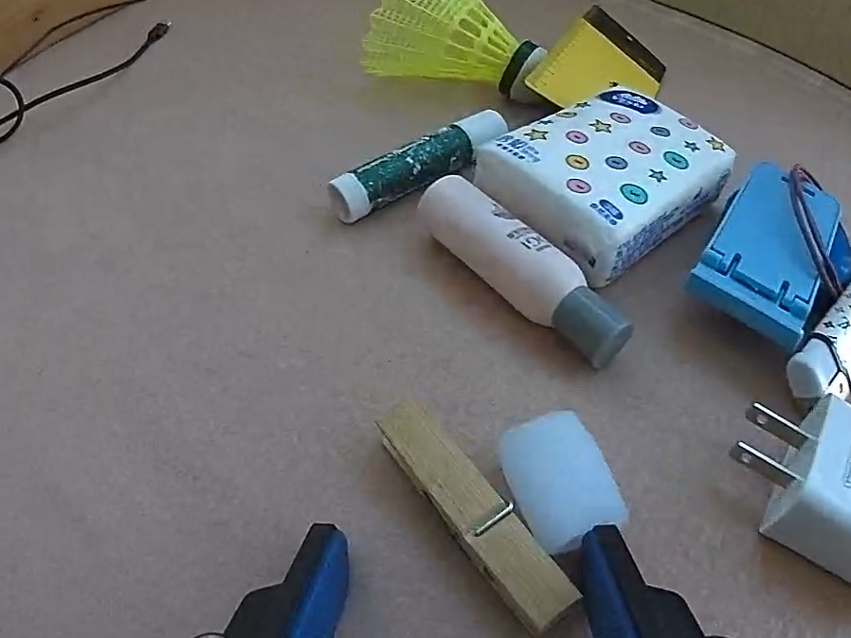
### Project the centers of the shuttlecock at (428, 28) and the cap at (587, 319) onto the image's horizontal axis. Which end of the resulting interval, left or right, comes from the shuttlecock at (428, 28)?
Options: right | left
left

### Would the camera flash's light be weaker by the time it reached the big wooden clothespin at (486, 524) than at the shuttlecock at (428, 28)?
Options: yes | no
no

### In a nearest-first ordering of the shuttlecock at (428, 28) and the big wooden clothespin at (486, 524) by distance from the camera, would placing the big wooden clothespin at (486, 524) second be wrong or correct?
Options: correct | wrong
wrong

